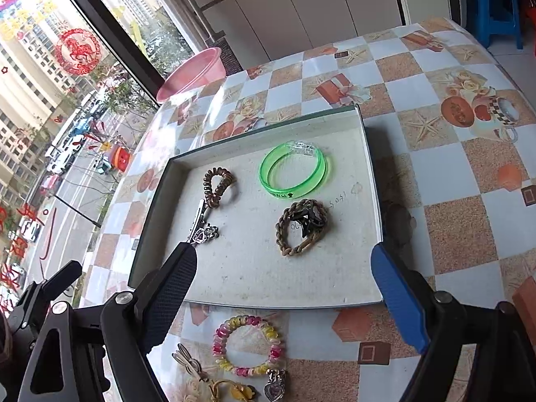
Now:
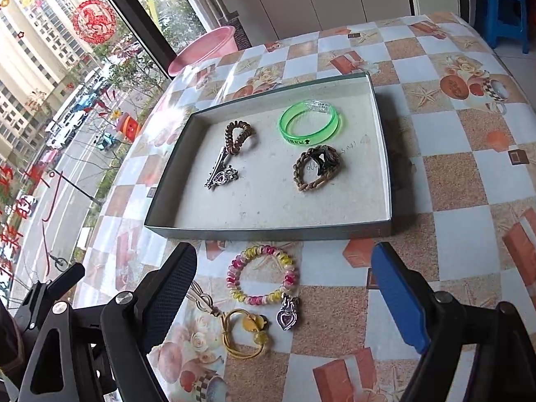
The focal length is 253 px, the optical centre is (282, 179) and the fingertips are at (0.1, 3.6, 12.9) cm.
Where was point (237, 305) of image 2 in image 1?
[224, 375]
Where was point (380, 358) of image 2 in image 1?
out of view
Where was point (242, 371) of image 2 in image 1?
out of view
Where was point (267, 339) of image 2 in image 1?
out of view
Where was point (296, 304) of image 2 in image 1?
[283, 377]
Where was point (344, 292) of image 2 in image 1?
[334, 367]
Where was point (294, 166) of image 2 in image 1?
[277, 225]
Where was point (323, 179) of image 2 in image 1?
[309, 242]
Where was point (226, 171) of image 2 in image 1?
[205, 229]
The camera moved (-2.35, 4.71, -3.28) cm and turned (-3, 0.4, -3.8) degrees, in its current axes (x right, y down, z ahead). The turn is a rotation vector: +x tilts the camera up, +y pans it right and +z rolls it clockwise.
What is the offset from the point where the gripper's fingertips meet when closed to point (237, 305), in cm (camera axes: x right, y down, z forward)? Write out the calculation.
In image 1: (224, 375)
Lens distortion: too large to triangulate
Depth by eye ~ 22.8 cm
Right of the camera ~ -4.5 cm
Down from the camera ~ 12.6 cm
Offset = (right, down, depth) - fingertips = (-4.5, 12.6, 22.8) - (0.1, 3.6, 12.9) = (-4.6, 9.0, 9.9) cm
Would closing now pinch that exact spot? no
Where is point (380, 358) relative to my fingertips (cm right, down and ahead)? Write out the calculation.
In image 1: out of view, so can't triangulate
Depth by eye ~ 15.6 cm
Right of the camera ~ 7.9 cm
Down from the camera ~ 14.5 cm
Offset = (right, down, depth) - fingertips = (7.9, 14.5, 15.6) - (0.1, 3.6, 12.9) = (7.8, 10.9, 2.7) cm
Would closing now pinch that exact spot? no
